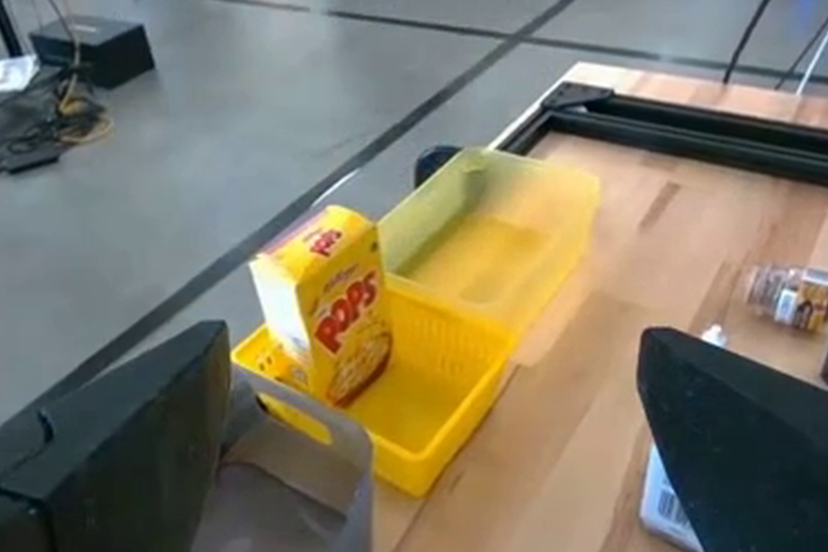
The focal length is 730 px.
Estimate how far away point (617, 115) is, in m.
0.775
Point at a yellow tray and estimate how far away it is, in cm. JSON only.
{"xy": [420, 410], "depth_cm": 47.9}
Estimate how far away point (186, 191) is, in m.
2.467
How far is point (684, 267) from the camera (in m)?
0.570
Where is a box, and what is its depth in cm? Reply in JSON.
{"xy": [315, 269], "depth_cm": 42.1}
